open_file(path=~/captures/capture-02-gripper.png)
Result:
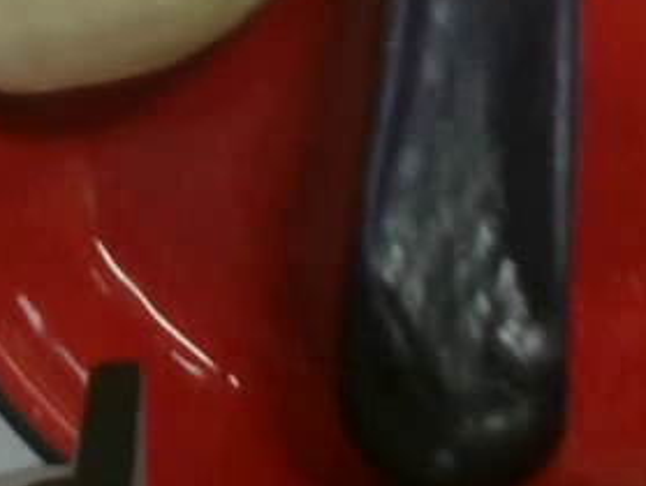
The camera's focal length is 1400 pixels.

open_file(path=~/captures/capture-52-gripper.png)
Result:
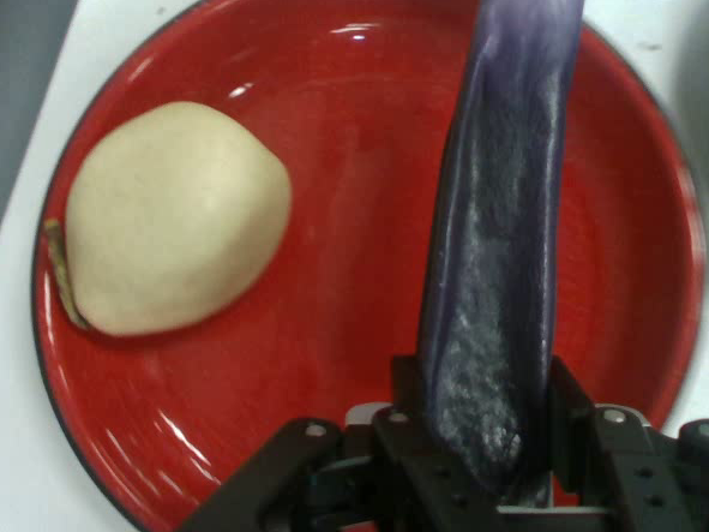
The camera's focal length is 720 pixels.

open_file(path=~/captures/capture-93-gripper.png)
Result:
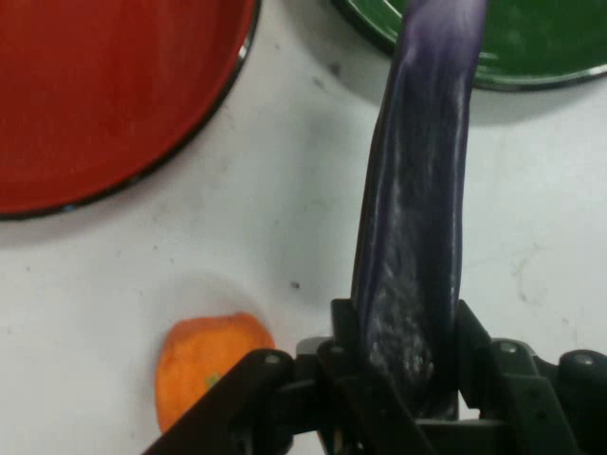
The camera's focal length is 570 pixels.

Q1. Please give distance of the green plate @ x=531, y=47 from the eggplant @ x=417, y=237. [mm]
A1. Roughly 180 mm.

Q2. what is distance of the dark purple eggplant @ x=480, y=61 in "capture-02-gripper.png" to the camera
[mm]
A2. Looks like 238 mm.

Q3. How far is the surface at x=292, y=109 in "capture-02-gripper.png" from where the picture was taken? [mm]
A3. About 272 mm.

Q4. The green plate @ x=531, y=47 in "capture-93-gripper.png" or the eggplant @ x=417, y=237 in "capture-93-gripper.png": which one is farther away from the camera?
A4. It's the green plate.

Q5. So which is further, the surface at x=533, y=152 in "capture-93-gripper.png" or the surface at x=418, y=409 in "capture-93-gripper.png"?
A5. The surface at x=533, y=152 in "capture-93-gripper.png" is further.

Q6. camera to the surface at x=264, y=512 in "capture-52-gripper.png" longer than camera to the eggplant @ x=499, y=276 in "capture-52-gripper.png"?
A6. No

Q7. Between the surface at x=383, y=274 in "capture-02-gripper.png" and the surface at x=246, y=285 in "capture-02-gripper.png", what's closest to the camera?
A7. The surface at x=383, y=274 in "capture-02-gripper.png" is closer.

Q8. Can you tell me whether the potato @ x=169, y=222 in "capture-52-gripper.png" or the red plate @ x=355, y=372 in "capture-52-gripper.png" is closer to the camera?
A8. Pretty sure it's the potato.

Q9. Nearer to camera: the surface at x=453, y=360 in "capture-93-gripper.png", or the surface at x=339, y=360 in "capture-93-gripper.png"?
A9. The surface at x=339, y=360 in "capture-93-gripper.png" sits closer.

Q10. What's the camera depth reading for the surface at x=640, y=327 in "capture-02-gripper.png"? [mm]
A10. About 262 mm from the camera.

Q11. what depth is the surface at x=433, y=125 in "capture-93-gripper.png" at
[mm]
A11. Roughly 178 mm.

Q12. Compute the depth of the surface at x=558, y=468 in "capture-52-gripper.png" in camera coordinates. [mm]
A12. Around 157 mm.

